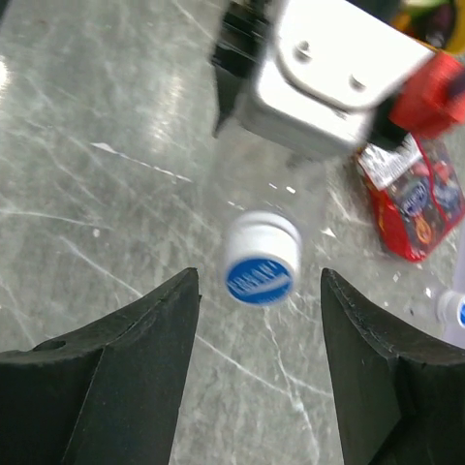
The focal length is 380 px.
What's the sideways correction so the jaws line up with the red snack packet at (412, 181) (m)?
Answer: Maybe 0.200 metres right.
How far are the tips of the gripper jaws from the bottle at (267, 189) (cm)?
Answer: Around 3.9 centimetres, I'd say.
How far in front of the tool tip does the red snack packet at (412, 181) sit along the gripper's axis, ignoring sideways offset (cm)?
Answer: Still 31.5 centimetres.
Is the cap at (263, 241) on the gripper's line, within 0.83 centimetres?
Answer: No
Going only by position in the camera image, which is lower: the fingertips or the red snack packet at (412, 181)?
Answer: In the camera image, the fingertips appear lower than the red snack packet at (412, 181).
